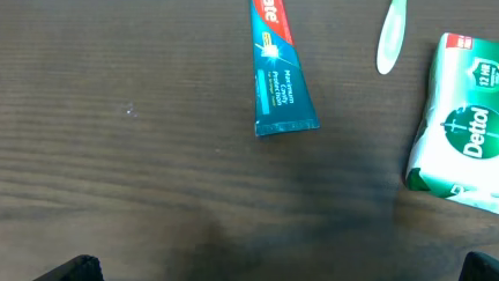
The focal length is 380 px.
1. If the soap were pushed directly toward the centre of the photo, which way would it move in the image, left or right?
left
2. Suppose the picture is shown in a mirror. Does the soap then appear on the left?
yes
